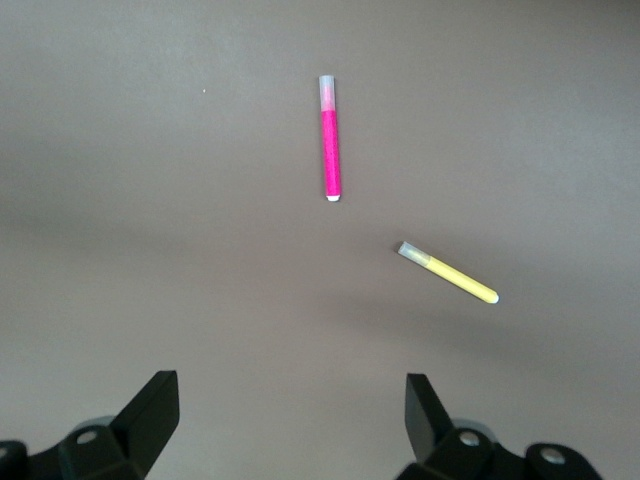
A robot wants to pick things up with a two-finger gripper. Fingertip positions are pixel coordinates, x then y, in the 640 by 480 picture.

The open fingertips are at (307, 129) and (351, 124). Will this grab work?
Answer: Yes

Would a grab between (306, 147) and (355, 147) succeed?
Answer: Yes

